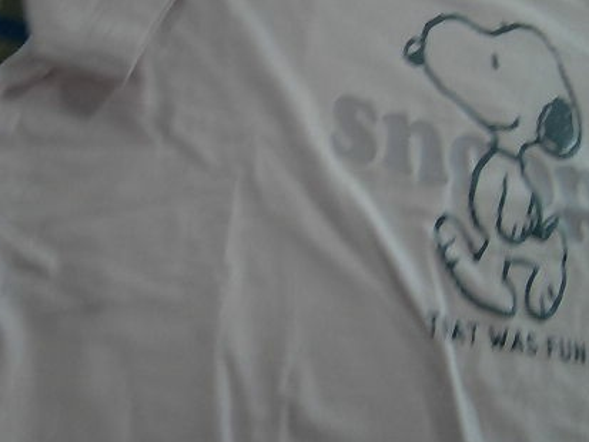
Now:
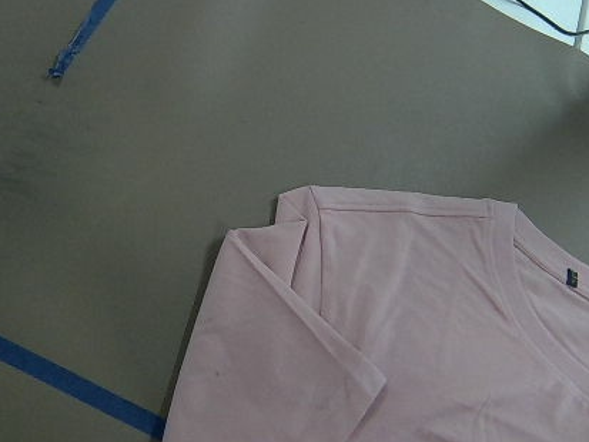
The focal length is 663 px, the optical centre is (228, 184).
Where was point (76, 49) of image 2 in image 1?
out of view
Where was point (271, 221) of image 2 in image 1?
out of view
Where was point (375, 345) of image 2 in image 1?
out of view
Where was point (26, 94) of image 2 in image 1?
out of view
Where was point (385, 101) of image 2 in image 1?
out of view
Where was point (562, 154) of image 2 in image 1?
out of view
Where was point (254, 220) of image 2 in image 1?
out of view
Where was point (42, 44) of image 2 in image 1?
out of view
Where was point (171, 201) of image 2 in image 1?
out of view
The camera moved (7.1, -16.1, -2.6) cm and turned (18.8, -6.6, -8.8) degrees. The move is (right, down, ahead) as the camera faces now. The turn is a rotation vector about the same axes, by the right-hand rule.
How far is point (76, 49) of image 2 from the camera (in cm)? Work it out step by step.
Same point in image 1: out of view, so can't triangulate
Estimated depth ≈ 40.7 cm
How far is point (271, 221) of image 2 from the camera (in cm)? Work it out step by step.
Same point in image 1: out of view, so can't triangulate
Estimated depth ≈ 39.8 cm
